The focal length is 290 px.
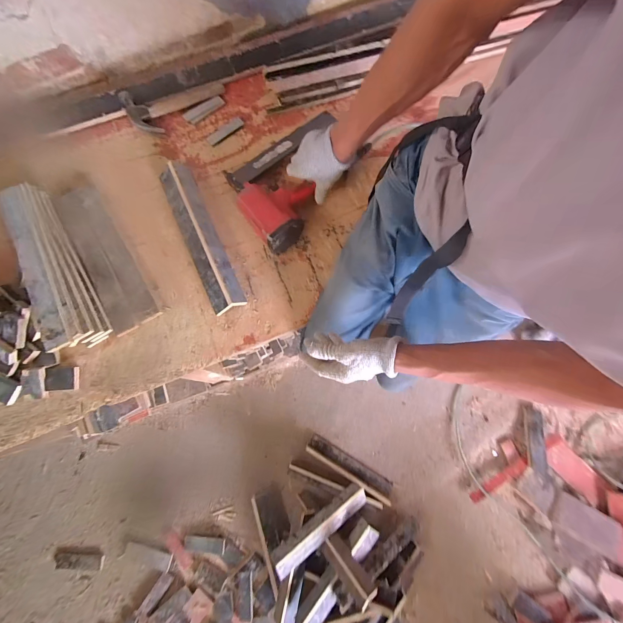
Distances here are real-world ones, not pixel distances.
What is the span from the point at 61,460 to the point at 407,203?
1600 millimetres

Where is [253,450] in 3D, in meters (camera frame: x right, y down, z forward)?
(-0.244, 0.587, 1.221)

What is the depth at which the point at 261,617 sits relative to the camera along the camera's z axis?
114.8cm

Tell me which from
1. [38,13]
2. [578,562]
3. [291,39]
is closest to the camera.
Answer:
[38,13]

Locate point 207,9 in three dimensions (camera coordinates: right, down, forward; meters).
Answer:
(-0.266, -0.775, 0.741)

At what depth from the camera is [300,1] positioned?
81.7 centimetres

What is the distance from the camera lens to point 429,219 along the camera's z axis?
0.416 m

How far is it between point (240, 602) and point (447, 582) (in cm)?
87.3

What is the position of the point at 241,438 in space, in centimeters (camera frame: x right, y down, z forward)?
(-30.1, 54.6, 123.9)

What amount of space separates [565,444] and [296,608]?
126.1cm

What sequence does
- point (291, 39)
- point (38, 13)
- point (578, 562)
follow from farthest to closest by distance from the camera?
1. point (578, 562)
2. point (291, 39)
3. point (38, 13)

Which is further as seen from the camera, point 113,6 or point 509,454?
point 509,454

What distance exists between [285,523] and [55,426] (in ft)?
3.096

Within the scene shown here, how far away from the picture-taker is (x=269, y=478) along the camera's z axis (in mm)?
1231

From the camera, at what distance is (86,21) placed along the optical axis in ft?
2.190

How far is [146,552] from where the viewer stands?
3.765 feet

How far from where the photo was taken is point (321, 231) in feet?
2.277

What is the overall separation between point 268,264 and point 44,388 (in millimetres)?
540

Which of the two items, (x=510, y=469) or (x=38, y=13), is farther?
(x=510, y=469)

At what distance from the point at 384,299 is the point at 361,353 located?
0.191m

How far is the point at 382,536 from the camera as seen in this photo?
1.083 meters

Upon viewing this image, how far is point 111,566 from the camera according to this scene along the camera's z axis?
3.718ft
